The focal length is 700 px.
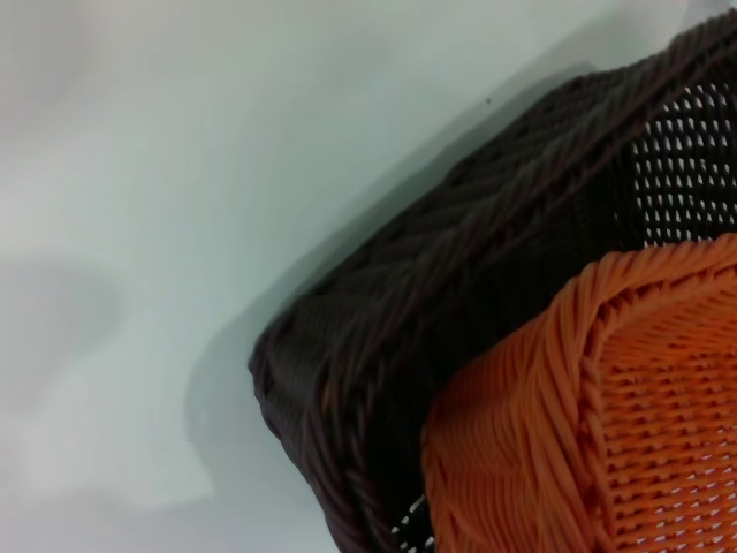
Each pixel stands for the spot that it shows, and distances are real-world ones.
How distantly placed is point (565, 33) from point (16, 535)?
0.28 meters

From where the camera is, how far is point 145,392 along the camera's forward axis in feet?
0.80

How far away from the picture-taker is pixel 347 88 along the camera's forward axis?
25.4cm

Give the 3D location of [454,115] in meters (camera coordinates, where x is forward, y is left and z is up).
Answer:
(0.282, -0.031, 0.066)

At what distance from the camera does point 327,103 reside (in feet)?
0.83

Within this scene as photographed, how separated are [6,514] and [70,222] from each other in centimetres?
9.9

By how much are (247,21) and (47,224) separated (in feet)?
0.30

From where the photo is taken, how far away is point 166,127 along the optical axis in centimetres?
22.5

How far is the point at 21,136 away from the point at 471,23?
167 millimetres

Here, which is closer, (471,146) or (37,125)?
(37,125)

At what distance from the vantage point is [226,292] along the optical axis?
0.25 metres

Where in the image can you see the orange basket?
(599, 415)

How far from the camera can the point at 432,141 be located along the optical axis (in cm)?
28.0

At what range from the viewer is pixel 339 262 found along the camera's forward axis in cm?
27.1

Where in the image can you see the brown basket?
[460, 264]

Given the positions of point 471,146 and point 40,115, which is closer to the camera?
point 40,115

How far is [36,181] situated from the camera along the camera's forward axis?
0.21 m

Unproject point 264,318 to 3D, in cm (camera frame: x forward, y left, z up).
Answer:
(26.1, 4.2, -1.5)
